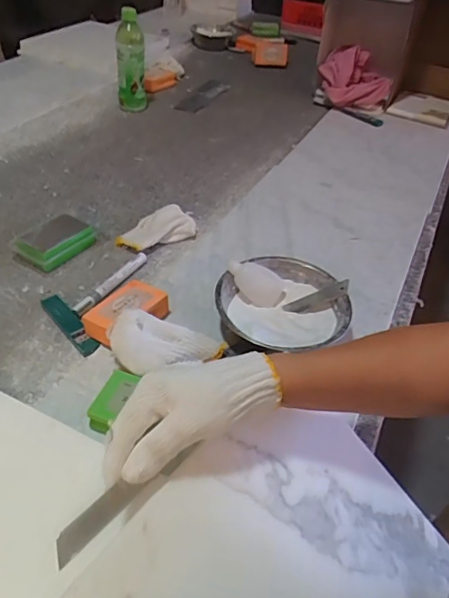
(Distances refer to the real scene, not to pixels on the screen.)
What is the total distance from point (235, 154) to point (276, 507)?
2.400 ft

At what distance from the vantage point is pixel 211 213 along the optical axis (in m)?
0.81

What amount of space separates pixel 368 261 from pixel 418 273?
0.08 meters

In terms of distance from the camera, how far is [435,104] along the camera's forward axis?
1215 mm

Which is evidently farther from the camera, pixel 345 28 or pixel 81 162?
pixel 345 28

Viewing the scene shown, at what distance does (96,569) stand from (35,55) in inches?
54.28

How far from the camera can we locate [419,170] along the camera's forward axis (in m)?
0.95

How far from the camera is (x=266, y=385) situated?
1.186ft

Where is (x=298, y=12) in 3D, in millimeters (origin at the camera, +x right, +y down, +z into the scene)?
(278, -1078, 1748)

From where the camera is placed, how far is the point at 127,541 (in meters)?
0.32

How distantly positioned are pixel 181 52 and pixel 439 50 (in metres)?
0.75

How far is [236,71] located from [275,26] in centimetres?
53.5

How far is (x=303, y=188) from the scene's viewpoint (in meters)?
0.87

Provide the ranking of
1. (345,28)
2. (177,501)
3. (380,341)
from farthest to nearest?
(345,28) → (380,341) → (177,501)

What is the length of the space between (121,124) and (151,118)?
7.3 cm

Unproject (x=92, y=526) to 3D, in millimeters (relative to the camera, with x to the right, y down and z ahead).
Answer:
(-89, 154, 314)

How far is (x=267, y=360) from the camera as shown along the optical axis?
14.62 inches

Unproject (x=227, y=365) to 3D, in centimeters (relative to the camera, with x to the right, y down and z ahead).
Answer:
(0.3, 5.3, 37.2)

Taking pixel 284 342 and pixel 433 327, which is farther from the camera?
pixel 284 342

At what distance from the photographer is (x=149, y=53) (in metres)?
1.36

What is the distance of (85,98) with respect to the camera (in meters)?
1.12

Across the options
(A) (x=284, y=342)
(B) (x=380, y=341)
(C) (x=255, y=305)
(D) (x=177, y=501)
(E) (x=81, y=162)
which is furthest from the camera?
(E) (x=81, y=162)
